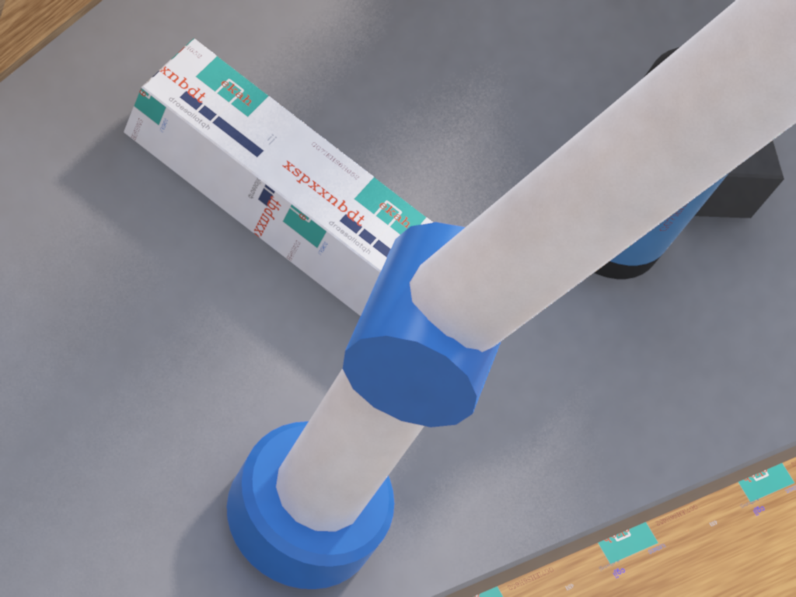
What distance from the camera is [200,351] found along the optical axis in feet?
3.469

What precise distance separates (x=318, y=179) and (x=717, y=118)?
1.333 ft

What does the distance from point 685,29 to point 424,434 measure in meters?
0.342

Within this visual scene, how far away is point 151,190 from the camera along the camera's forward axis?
1.096 metres

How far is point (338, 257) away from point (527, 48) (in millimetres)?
221

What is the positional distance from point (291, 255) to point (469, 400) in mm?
265

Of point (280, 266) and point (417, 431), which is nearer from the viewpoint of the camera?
point (417, 431)

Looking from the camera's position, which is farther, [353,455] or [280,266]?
[280,266]

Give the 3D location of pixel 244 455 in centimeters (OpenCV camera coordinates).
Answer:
(-7.4, 7.5, 103.6)

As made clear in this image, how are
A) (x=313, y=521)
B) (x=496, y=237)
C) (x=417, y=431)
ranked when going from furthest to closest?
1. (x=313, y=521)
2. (x=417, y=431)
3. (x=496, y=237)

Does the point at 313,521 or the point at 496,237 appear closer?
the point at 496,237

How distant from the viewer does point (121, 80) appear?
1125 millimetres

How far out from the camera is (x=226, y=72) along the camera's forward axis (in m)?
1.097

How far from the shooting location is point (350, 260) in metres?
1.073

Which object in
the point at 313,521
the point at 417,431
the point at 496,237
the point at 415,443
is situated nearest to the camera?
the point at 496,237

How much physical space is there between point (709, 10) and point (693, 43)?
1.957 feet

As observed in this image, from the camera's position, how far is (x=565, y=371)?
3.683ft

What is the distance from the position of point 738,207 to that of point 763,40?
53.5 centimetres

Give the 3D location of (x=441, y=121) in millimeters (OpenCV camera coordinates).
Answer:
(24, -97, 1181)

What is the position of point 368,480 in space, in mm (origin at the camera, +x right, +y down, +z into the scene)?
(-13, 80, 947)

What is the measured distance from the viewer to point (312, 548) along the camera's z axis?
98.3 cm

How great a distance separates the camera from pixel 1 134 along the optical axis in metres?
1.084

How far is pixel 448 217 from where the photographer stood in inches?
45.24
